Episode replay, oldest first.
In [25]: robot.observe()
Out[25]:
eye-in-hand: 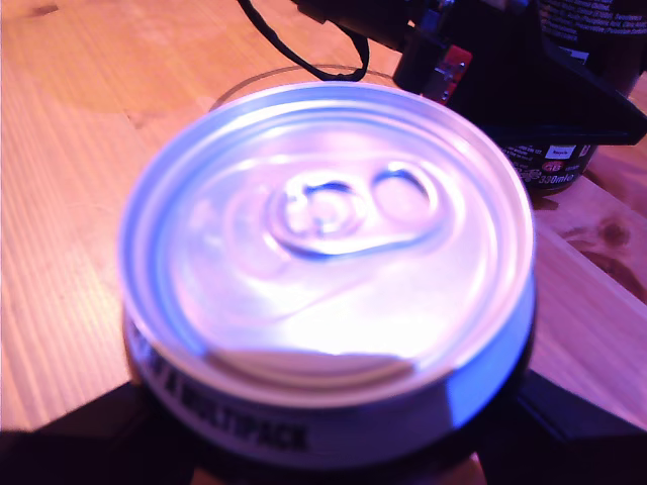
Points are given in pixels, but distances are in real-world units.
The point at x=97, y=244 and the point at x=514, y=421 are 18.2 centimetres apart.
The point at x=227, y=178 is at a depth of 8.8 centimetres.
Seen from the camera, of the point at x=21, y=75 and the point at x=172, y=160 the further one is the point at x=21, y=75.
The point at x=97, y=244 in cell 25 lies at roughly 20.4 centimetres from the camera.
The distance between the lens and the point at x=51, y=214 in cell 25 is 21.4 centimetres.
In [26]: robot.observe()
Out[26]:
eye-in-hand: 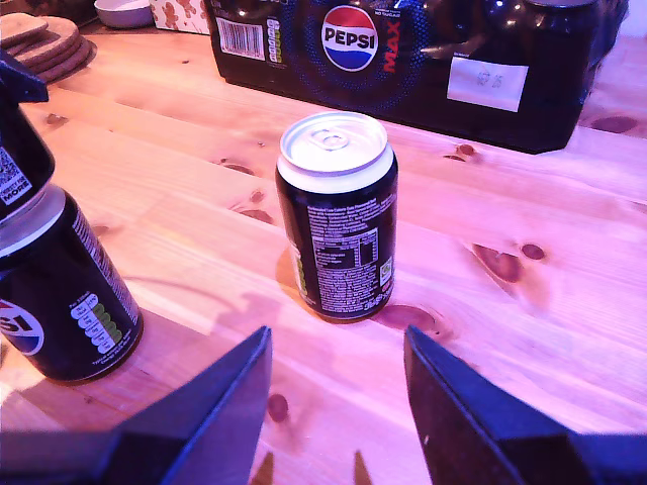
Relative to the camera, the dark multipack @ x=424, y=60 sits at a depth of 39.5 centimetres.
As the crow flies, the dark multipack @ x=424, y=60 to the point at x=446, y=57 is 2.0 centimetres.
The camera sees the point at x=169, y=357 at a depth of 28.0 centimetres.
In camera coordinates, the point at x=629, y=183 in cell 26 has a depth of 36.0 centimetres.
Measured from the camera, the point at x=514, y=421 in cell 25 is 9.4 centimetres away.
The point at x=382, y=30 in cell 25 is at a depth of 18.8 centimetres.
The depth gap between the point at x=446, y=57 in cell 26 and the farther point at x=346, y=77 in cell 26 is 6.3 centimetres.
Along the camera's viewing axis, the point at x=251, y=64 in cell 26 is 50.2 centimetres out.
